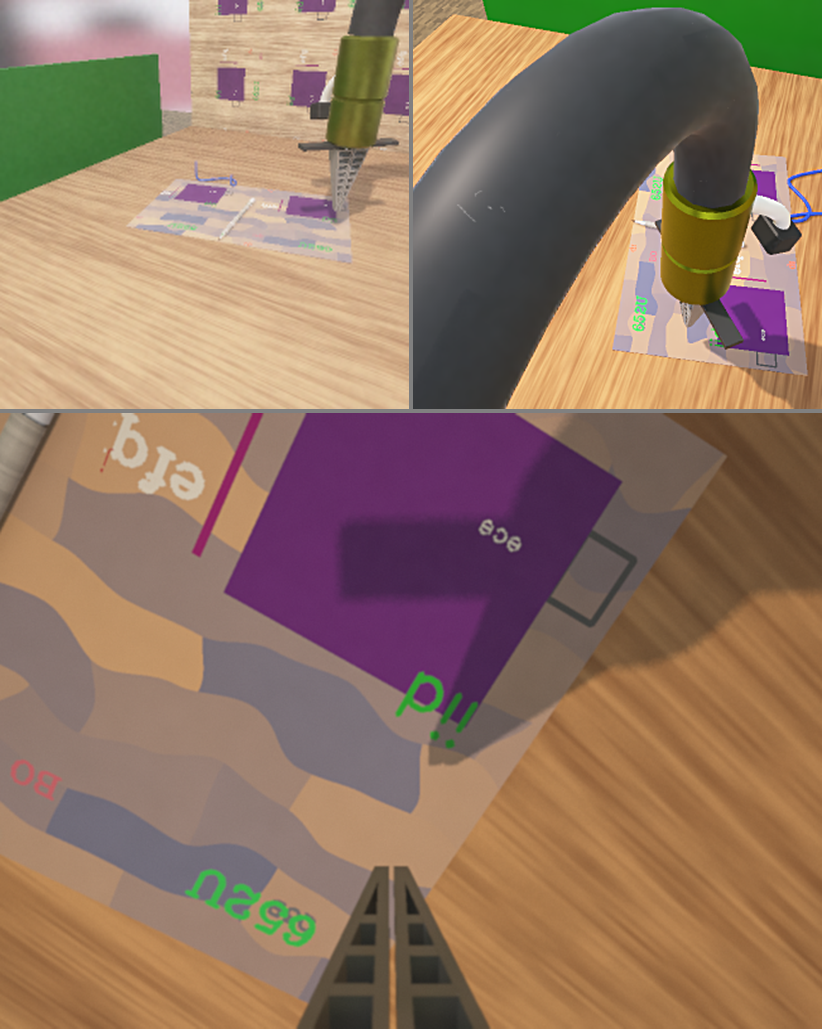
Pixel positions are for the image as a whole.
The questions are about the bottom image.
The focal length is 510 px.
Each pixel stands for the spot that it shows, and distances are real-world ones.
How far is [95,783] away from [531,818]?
13.4 cm

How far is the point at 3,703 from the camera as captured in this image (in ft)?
0.471

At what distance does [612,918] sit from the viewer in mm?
169

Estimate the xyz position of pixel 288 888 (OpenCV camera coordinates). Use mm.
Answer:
(-40, 54, 162)

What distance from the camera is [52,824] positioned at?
15.4cm

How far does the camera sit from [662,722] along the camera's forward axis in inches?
6.00

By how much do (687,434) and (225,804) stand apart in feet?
0.523

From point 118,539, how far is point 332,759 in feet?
0.275

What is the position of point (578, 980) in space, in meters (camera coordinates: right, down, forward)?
(0.055, 0.086, 0.175)

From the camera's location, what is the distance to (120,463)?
128 millimetres

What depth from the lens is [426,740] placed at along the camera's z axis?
0.494 ft

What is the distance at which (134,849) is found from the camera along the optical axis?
0.157 m

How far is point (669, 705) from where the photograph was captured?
151 millimetres

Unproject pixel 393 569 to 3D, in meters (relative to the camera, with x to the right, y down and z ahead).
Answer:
(-0.005, -0.040, 0.138)

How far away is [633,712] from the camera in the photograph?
0.151 metres

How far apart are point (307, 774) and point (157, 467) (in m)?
0.092

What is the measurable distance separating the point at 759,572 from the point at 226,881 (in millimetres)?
177
